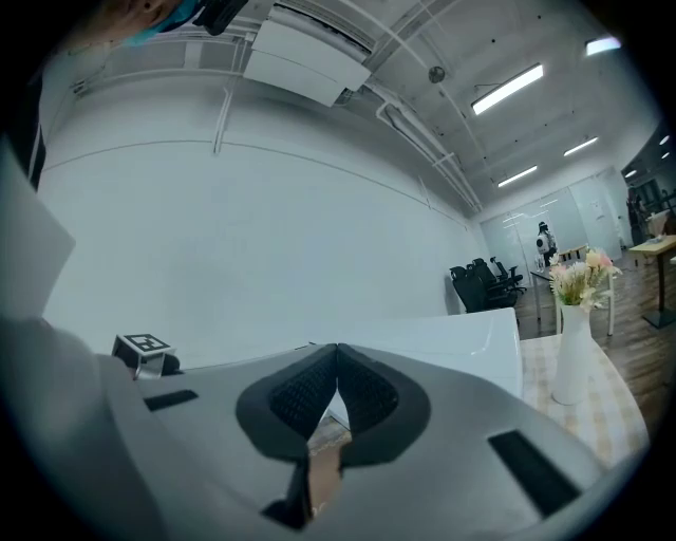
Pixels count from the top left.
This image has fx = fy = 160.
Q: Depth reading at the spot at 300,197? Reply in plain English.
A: About 36.4 inches.
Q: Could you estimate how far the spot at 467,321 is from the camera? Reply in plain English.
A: The camera is 10.7 inches from the spot at 467,321.
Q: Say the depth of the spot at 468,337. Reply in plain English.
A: Estimated at 8.0 inches.
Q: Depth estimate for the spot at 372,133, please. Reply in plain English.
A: That's 72.5 inches.
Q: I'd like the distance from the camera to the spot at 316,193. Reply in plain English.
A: 39.4 inches.
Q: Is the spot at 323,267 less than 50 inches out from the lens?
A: yep
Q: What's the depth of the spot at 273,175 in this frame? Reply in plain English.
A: It's about 33.6 inches away.
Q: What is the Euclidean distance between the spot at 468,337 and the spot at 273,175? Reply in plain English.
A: About 43.7 inches apart.
